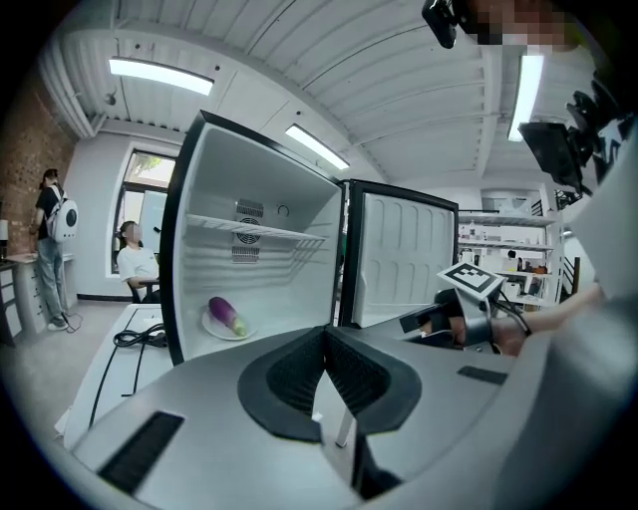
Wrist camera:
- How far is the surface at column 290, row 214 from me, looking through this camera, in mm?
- Depth: 556 mm.
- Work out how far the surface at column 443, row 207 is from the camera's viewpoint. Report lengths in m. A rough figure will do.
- It's about 0.43 m away.
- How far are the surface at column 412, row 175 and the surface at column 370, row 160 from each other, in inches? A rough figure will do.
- About 46 in apart.
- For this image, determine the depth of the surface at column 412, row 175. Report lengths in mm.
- I'd say 2840 mm.
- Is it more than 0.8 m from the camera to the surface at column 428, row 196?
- No
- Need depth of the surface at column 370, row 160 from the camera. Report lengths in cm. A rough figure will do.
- 248 cm.
